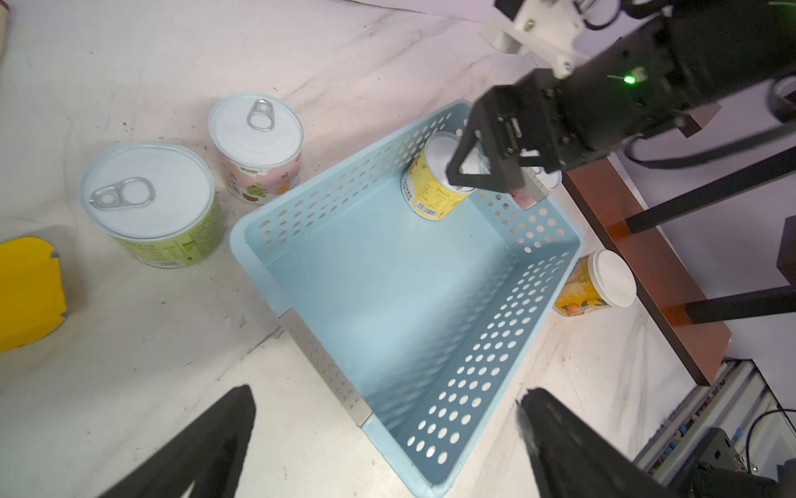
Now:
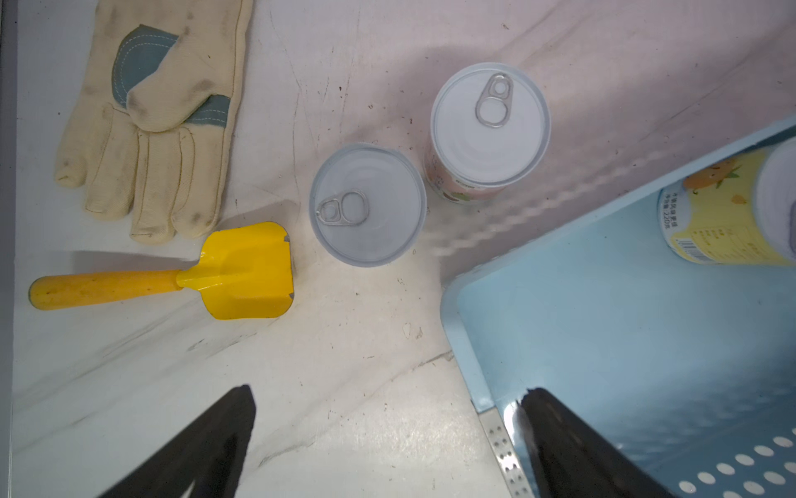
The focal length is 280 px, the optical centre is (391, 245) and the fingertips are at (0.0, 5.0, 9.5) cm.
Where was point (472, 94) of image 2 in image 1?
[242, 111]
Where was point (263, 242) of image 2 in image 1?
[20, 267]
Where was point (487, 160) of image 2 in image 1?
[263, 151]
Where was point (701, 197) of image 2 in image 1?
[413, 174]
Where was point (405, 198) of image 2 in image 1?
[192, 179]
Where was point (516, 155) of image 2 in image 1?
[285, 148]
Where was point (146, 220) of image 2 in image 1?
out of view
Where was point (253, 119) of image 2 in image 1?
[3, 151]
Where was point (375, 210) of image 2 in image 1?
[161, 192]
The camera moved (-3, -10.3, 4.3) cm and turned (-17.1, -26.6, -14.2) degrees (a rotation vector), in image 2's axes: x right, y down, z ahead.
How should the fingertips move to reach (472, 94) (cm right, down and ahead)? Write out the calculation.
In image 1: (242, 111)
Lens distortion: small
With the camera's turn undone = (242, 111) rotated by (17.1, 26.6, 14.2) degrees = (419, -11)
Parallax in y = -11 - 94 = -105 px
Pixels from centre = -11 - 245 = -256 px
Depth = (focal length × move down - pixels from centre × move ahead) / parallax = (280 × (-10.3) - (-256) × 4.3) / (-105) = (-2884 - (-1100.8)) / (-105) = -1783.2 / (-105) = 17.0 cm
Right of the camera ≈ 4.9 cm
Down from the camera ≈ -8.6 cm
From the fingertips = (right, down, depth) - fingertips = (4.9, -8.6, 17.0) - (0.0, 5.0, 9.5) = (4.9, -13.6, 7.5) cm
Between the fingers? no
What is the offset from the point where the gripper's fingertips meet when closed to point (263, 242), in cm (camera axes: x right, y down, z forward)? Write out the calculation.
In image 1: (20, 267)
Lens distortion: small
With the camera's turn undone = (20, 267) rotated by (17.1, 26.6, 14.2) degrees = (254, 136)
Parallax in y = 136 - 242 = -106 px
Pixels from centre = 136 - 245 = -109 px
Depth = (focal length × move down - pixels from centre × move ahead) / parallax = (280 × (-10.3) - (-109) × 4.3) / (-106) = (-2884 - (-468.7)) / (-106) = -2415.3 / (-106) = 22.8 cm
Right of the camera = (x - centre x) × depth / focal length = (263 - 391) × 22.8 / 280 = -10.4 cm
Down from the camera = (y - centre y) × depth / focal length = (242 - 245) × 22.8 / 280 = -0.2 cm
From the fingertips = (right, down, depth) - fingertips = (-10.4, -0.2, 22.8) - (0.0, 5.0, 9.5) = (-10.4, -5.2, 13.3) cm
Between the fingers? no
